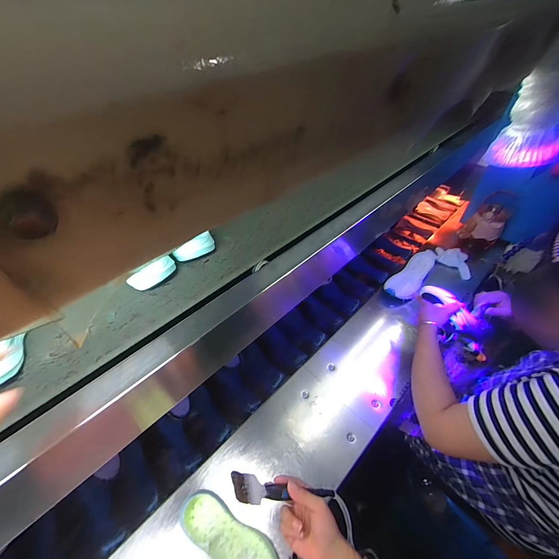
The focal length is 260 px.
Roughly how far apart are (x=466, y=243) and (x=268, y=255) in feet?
3.239

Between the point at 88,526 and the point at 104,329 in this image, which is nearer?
the point at 104,329

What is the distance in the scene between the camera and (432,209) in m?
1.378

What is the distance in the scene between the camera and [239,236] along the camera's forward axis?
0.487 metres

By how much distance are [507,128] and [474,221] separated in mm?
742

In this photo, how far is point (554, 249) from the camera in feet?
1.415

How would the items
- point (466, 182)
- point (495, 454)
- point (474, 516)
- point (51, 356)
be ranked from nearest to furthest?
point (51, 356), point (495, 454), point (474, 516), point (466, 182)

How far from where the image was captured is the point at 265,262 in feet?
1.423

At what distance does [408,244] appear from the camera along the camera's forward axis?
52.60 inches

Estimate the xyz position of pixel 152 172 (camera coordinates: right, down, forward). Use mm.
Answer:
(-44, -37, 92)

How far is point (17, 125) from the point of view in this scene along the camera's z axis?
67mm

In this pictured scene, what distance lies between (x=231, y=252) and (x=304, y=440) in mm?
480

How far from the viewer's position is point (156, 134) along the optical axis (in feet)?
0.284

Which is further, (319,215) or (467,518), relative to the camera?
(467,518)

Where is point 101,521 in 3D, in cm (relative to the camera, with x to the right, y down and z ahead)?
(-39.6, 53.9, 58.7)

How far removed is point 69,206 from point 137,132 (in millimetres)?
31

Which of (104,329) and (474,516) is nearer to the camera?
(104,329)

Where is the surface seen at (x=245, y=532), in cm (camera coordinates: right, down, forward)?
(-6.4, 48.1, 50.1)

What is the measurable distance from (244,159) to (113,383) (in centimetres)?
30.1

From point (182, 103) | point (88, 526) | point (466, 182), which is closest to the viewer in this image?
point (182, 103)

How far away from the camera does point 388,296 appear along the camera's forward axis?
935 millimetres

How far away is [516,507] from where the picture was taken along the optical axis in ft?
1.648

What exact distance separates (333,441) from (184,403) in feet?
1.349
